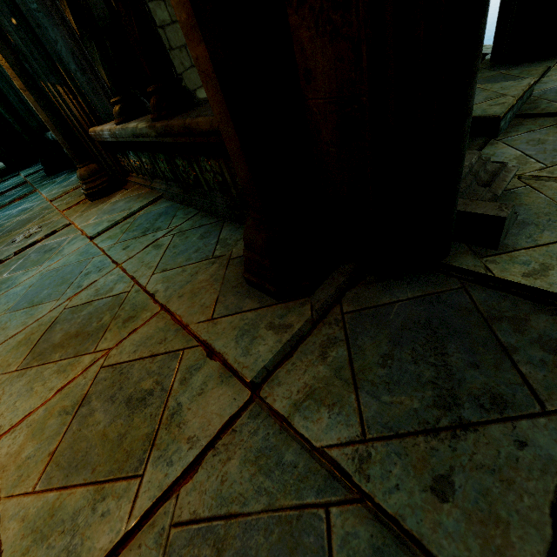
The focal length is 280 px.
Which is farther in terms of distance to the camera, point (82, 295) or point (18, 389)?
point (82, 295)

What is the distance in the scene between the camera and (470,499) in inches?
30.3

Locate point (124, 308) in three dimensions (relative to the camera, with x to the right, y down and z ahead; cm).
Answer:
(-105, 20, 188)

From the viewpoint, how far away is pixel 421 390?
39.5 inches

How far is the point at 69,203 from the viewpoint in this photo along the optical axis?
171 inches

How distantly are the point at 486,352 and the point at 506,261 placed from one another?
48 centimetres

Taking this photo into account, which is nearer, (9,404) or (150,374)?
(150,374)

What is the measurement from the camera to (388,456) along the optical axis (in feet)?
2.92

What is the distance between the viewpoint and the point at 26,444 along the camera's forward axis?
1308 millimetres

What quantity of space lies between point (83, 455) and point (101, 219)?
279 cm

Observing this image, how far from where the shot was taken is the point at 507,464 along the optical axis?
0.80 m

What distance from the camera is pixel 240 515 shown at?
0.91m

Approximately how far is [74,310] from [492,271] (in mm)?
2584

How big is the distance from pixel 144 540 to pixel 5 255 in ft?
12.3

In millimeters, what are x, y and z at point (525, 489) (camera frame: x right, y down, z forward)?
(668, 572, 754)

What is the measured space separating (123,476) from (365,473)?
908 mm

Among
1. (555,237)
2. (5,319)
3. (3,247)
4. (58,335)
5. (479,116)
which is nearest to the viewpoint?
(555,237)

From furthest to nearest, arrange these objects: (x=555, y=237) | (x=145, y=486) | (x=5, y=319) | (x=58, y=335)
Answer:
1. (x=5, y=319)
2. (x=58, y=335)
3. (x=555, y=237)
4. (x=145, y=486)

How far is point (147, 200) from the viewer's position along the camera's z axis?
10.7 feet

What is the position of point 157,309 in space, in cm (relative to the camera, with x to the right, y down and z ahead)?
(-77, 20, 178)

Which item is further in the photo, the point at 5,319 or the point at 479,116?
the point at 5,319

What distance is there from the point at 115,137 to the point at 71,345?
240 centimetres

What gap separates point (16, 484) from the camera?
3.85 ft
